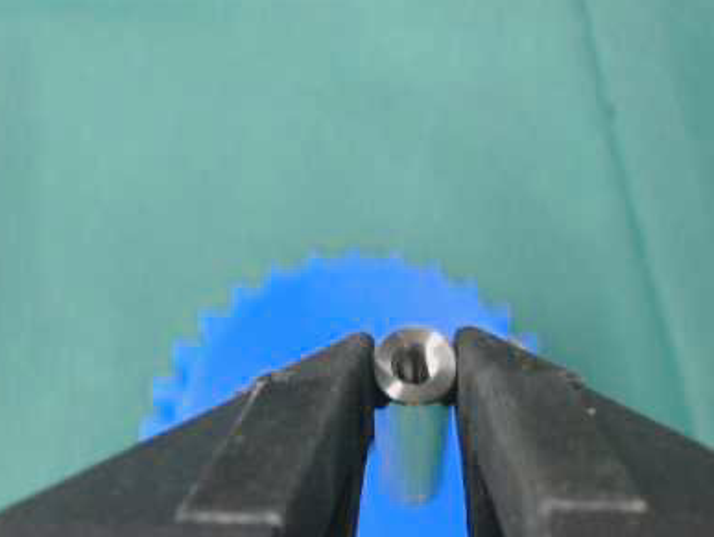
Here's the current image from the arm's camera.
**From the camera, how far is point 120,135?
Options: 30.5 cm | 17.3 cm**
30.5 cm

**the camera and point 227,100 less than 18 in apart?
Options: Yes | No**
Yes

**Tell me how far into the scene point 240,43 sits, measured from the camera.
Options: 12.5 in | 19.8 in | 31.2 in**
12.5 in

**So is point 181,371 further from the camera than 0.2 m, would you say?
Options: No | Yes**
Yes

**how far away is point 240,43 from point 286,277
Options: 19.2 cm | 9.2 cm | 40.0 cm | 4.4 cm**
9.2 cm

